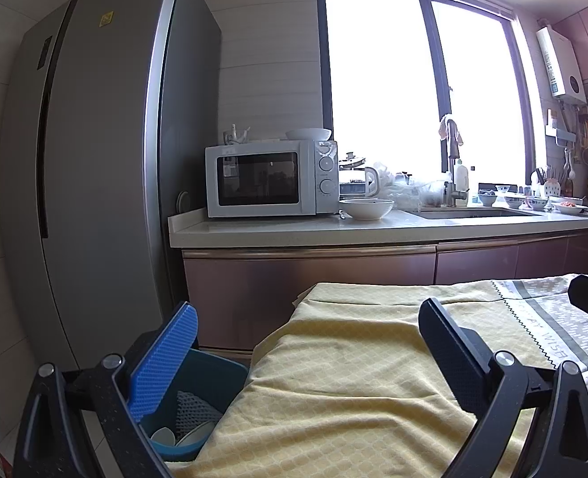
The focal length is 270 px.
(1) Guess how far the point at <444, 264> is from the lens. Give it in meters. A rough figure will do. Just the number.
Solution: 0.71
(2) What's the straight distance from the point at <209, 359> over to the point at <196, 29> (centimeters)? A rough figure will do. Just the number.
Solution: 108
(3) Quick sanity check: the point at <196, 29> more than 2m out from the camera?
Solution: Nope.
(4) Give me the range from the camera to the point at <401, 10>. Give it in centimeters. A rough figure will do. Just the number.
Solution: 112
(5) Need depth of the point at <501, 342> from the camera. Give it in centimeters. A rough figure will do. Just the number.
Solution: 28
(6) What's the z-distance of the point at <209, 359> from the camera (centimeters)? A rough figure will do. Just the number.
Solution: 39
